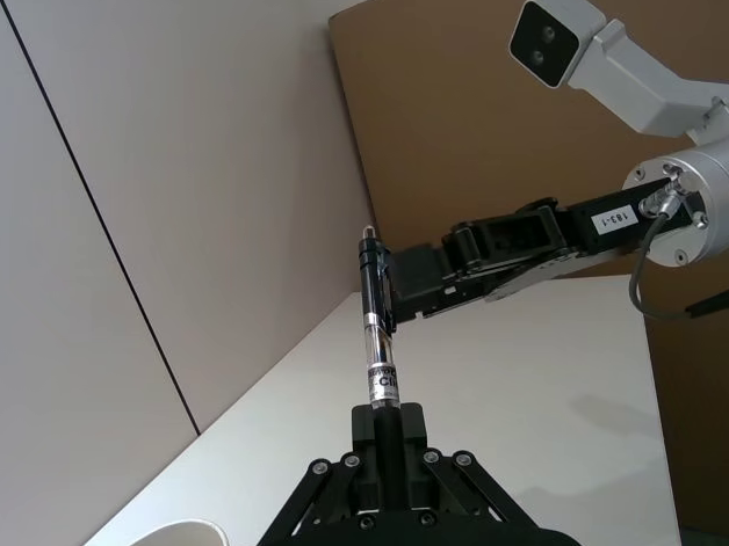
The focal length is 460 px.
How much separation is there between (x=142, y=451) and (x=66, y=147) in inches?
13.31

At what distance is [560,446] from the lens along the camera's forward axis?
1.391ft

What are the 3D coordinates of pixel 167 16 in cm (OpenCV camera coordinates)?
(-24.6, -32.0, 56.3)

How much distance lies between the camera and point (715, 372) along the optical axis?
758mm

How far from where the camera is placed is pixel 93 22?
486 mm

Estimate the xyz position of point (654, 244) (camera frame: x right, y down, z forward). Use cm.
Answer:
(15.4, -1.5, 24.0)

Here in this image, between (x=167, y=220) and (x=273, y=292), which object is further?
(x=273, y=292)

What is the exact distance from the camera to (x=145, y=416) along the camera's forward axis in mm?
521

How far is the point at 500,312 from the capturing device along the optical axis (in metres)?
0.714

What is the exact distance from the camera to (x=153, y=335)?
0.539m

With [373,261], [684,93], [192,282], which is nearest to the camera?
[373,261]

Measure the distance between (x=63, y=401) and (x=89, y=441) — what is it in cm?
5.2

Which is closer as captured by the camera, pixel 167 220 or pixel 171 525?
pixel 171 525

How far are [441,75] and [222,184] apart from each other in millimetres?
417

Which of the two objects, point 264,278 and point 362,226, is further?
point 362,226

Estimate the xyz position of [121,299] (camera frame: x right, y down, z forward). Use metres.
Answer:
(-0.268, 0.029, 0.505)

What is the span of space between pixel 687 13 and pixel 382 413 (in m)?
0.721

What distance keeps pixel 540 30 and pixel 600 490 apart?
1.139 feet

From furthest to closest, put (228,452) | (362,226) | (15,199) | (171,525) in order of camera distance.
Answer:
(362,226)
(228,452)
(15,199)
(171,525)

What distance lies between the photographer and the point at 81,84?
1.560 feet

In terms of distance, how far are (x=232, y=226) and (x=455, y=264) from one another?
0.524 meters

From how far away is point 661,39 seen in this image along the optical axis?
61.4cm

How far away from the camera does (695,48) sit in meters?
0.601
